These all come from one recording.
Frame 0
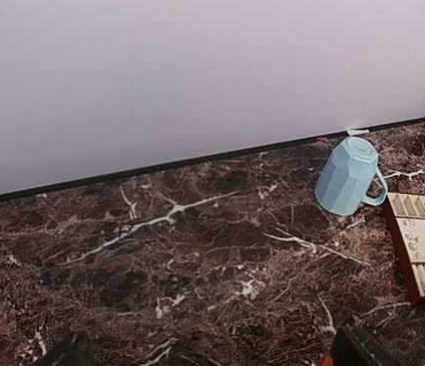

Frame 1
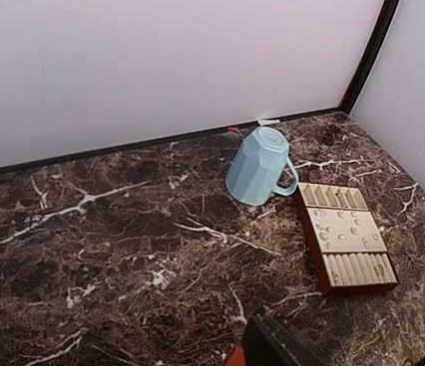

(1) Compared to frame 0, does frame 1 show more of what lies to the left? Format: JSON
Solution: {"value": "no"}
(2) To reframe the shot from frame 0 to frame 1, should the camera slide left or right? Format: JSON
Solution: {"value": "right"}
